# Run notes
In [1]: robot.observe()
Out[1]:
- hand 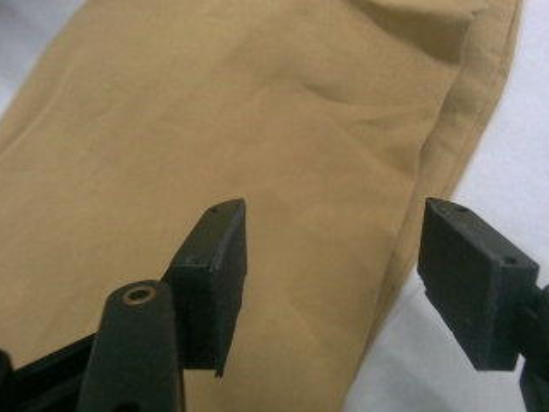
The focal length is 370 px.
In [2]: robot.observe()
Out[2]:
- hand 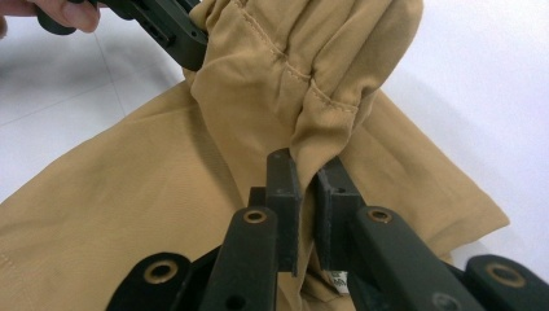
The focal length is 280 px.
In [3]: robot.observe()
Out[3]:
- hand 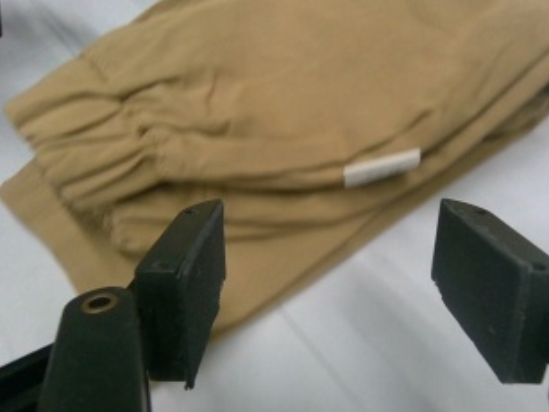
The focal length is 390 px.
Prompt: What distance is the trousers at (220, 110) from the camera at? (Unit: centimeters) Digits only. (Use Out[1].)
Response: 15.9

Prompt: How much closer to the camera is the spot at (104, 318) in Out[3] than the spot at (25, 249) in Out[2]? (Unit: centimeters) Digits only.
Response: 9.1

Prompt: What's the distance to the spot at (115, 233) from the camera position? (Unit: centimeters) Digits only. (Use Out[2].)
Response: 15.6

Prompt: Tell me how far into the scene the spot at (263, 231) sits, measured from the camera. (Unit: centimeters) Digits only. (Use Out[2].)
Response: 6.4

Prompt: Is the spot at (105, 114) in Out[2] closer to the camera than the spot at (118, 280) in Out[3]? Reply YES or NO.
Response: NO

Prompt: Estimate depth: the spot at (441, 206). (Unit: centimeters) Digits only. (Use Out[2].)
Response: 12.5

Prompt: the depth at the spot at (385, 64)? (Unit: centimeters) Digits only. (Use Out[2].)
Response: 8.5

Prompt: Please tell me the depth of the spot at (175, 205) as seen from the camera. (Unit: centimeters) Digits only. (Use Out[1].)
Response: 14.6

